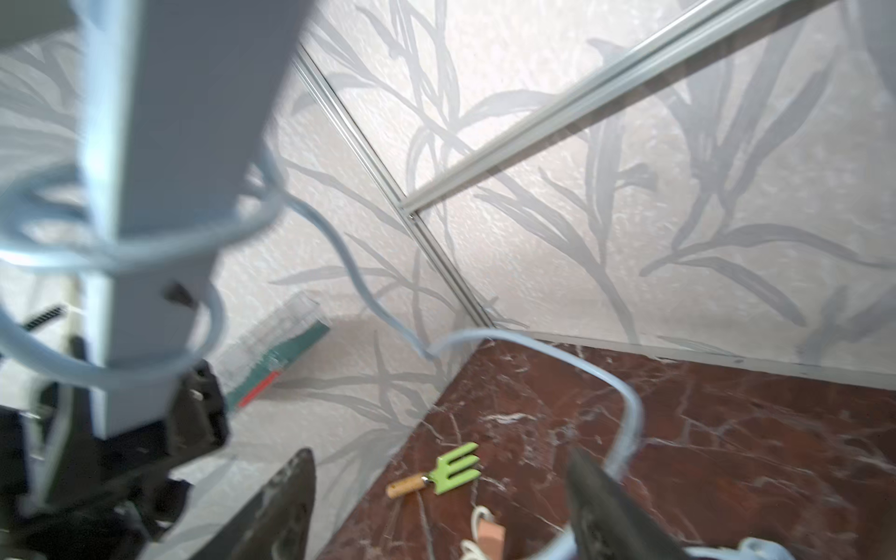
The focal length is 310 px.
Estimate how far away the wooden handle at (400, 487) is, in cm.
61.3
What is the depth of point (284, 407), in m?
0.654
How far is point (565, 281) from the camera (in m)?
0.590
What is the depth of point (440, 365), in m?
0.832
